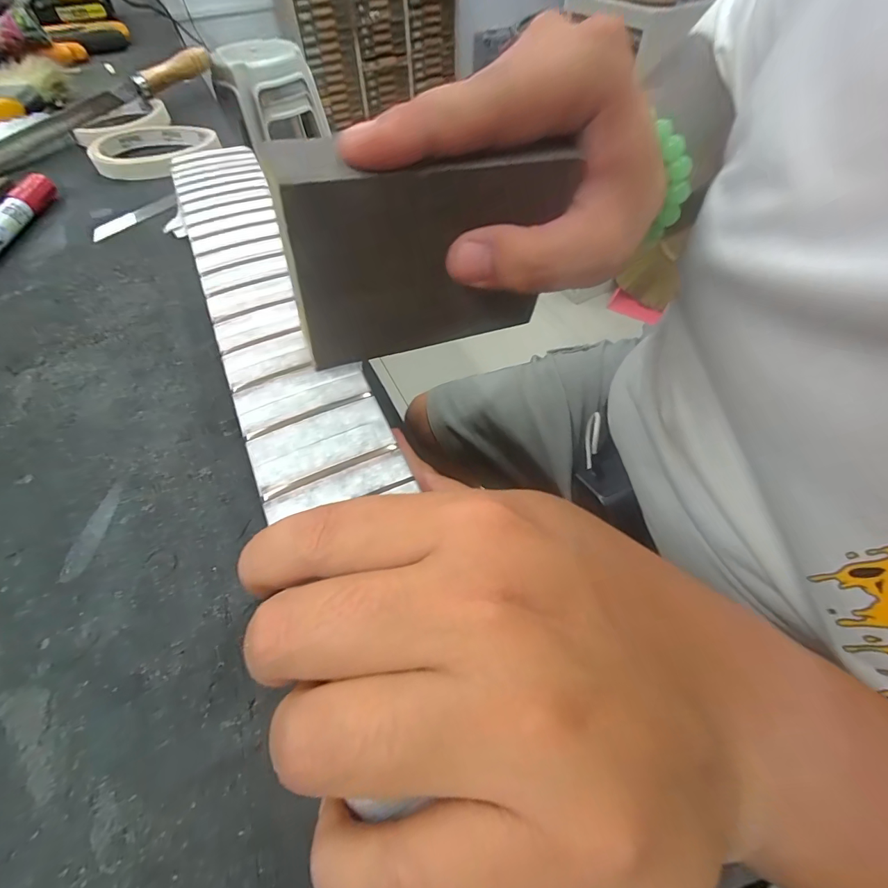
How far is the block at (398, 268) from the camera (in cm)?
14.8
